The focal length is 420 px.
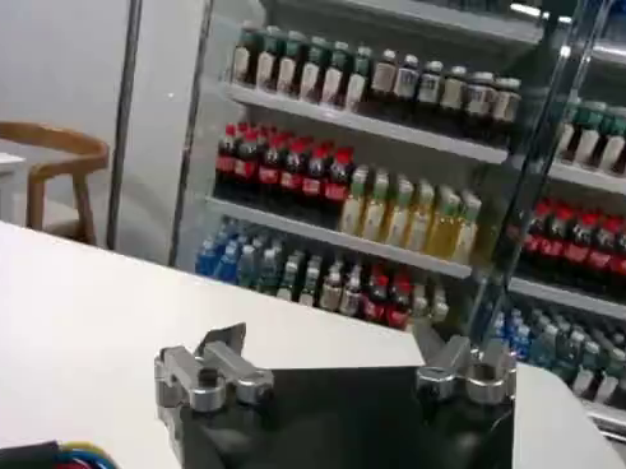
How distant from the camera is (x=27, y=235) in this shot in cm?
64.6

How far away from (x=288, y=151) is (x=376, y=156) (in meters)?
0.404

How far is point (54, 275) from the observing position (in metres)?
0.547

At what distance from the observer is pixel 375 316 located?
1.369m

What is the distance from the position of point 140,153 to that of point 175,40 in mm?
533

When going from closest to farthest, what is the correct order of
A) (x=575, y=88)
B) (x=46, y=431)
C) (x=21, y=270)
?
(x=46, y=431) < (x=21, y=270) < (x=575, y=88)

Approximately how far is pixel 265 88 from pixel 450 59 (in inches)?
26.55

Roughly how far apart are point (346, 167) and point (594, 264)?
0.812 m

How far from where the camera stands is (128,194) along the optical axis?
2076 mm

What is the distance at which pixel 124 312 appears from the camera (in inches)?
19.68

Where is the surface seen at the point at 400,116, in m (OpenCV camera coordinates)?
(0.271, -0.361, 1.298)

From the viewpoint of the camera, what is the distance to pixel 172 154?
78.00 inches

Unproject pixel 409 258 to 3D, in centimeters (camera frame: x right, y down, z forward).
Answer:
(29.9, 7.3, 129.6)

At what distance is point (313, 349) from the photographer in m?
0.513

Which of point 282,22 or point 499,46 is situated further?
point 282,22

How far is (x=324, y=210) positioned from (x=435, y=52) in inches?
27.35

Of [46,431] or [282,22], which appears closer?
[46,431]

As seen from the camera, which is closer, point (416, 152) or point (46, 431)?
point (46, 431)

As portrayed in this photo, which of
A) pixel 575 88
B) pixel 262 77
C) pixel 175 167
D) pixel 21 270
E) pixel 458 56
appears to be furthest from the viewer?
pixel 175 167

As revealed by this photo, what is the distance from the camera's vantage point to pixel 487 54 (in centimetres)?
144.2

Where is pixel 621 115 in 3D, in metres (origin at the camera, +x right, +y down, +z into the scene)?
(0.870, -0.336, 1.165)

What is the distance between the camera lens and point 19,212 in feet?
5.223

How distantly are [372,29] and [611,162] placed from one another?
0.882 m
